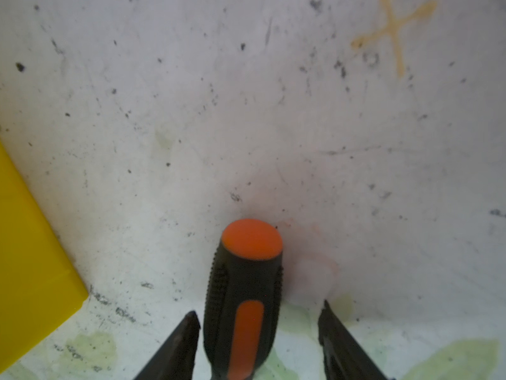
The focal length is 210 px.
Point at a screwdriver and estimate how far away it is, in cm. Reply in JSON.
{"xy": [243, 325], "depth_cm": 7.3}
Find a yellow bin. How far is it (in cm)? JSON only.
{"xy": [23, 290], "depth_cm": 9.1}
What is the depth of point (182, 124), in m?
0.09
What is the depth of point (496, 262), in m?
0.08
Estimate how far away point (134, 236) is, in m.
0.11
